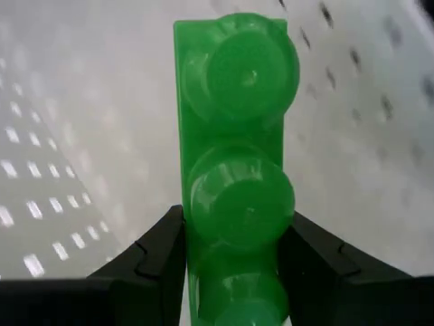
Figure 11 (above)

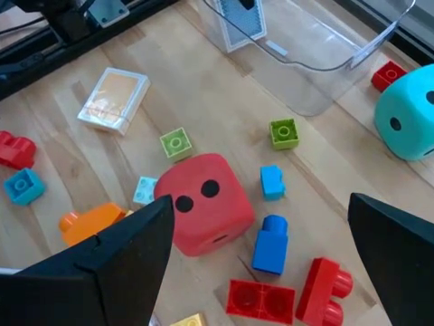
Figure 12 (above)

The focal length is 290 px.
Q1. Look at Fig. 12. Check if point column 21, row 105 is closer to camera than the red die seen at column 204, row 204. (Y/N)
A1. N

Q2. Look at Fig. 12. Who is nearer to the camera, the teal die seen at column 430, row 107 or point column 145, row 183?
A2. the teal die seen at column 430, row 107

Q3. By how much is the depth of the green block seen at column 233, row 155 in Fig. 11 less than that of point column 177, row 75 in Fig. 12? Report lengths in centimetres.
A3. 36.4cm

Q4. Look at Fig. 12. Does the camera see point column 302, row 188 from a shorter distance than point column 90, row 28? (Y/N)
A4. Y

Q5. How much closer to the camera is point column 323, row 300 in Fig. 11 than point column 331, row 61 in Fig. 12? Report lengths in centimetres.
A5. 34.7cm

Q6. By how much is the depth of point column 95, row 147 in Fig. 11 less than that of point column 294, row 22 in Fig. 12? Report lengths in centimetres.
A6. 26.7cm

